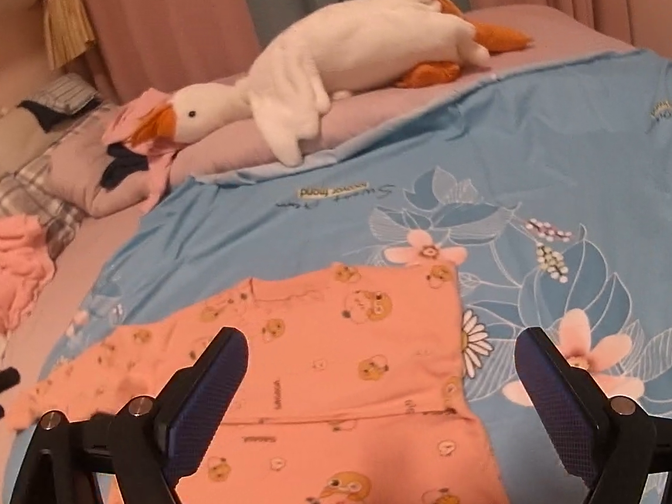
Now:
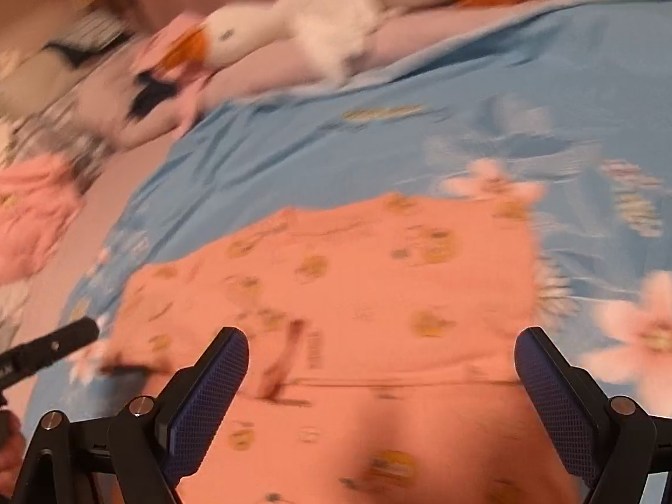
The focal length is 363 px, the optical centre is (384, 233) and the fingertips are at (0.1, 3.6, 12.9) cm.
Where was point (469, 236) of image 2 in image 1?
[405, 296]
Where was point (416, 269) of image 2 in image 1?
[361, 325]
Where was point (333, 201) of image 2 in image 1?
[288, 273]
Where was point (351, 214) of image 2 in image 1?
[304, 282]
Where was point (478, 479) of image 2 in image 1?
[420, 492]
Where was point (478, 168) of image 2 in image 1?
[413, 238]
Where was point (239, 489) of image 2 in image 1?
out of view
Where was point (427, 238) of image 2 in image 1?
[370, 299]
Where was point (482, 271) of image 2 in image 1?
[416, 324]
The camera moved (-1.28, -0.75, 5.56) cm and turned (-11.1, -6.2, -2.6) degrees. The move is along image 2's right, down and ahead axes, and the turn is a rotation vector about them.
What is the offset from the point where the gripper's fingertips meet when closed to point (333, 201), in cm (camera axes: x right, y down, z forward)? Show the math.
In image 1: (288, 273)
Lens distortion: small
Corrected for the turn = (288, 273) rotated by (11.1, 6.2, 2.6) degrees = (329, 199)
Disparity in x = 329 - 333 = -4 px, too small to triangulate
Depth by eye: about 37.3 cm
Right of the camera: about -5.4 cm
Down from the camera: about -3.3 cm
Offset = (right, down, depth) - fingertips = (-5.4, -3.3, 37.3) - (0.1, 3.6, 12.9) = (-5.5, -6.9, 24.4) cm
Would the fingertips close on that exact spot? no
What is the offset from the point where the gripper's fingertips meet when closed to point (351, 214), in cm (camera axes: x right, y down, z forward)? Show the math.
In image 1: (304, 282)
Lens distortion: small
Corrected for the turn = (304, 282) rotated by (11.1, 6.2, 2.6) degrees = (344, 208)
Disparity in x = 344 - 351 = -7 px, too small to triangulate
Depth by eye: about 35.1 cm
Right of the camera = (x - centre x) * depth / focal length = (351 - 384) * 35.1 / 363 = -3.2 cm
Down from the camera = (y - centre y) * depth / focal length = (214 - 233) * 35.1 / 363 = -1.8 cm
Offset = (right, down, depth) - fingertips = (-3.2, -1.8, 35.1) - (0.1, 3.6, 12.9) = (-3.3, -5.4, 22.2) cm
Would the fingertips close on that exact spot? no
